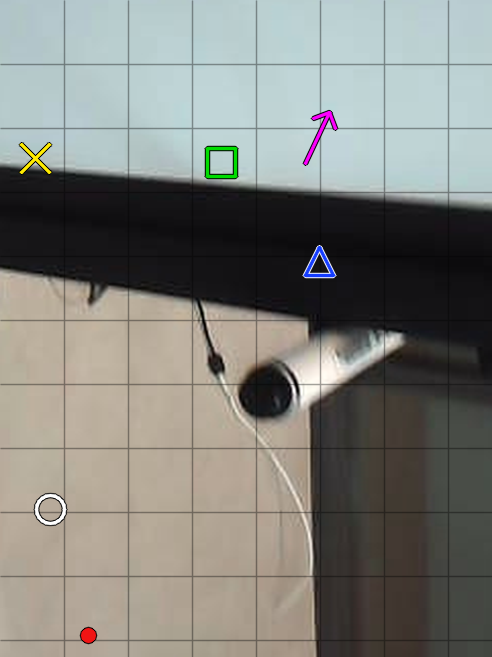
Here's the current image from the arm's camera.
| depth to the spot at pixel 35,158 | 14 in |
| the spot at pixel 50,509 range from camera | 58 in |
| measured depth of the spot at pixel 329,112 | 11 in |
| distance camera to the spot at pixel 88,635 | 63 in |
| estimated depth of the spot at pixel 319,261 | 11 in |
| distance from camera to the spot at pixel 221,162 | 12 in |
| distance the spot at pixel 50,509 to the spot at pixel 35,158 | 47 in |
